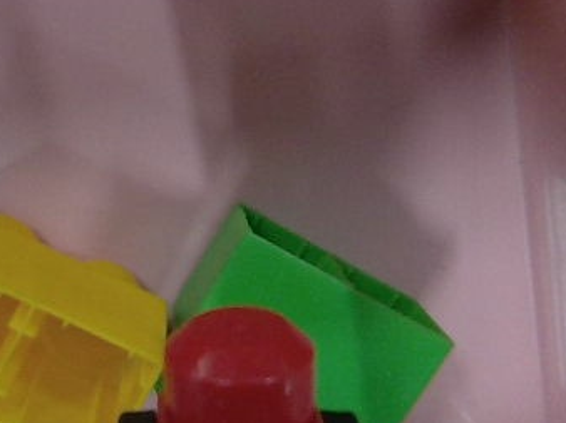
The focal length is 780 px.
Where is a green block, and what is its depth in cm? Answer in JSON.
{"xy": [382, 346], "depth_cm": 19.3}
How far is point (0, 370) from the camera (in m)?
0.170
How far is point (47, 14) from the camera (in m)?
0.206
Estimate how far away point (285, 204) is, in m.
0.217
